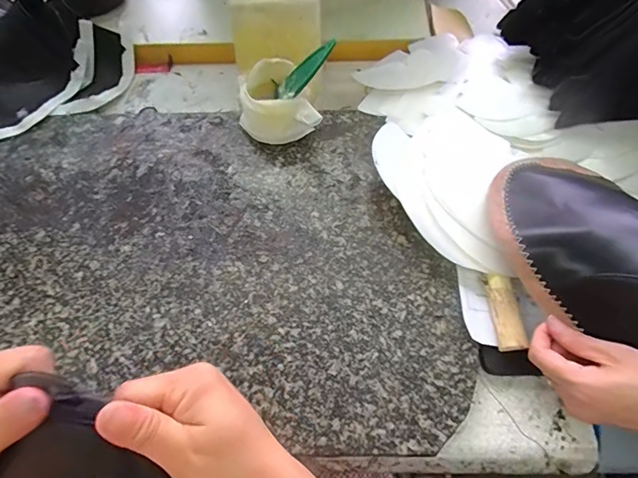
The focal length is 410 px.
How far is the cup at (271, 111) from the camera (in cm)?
47.8
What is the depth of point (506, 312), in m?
0.367
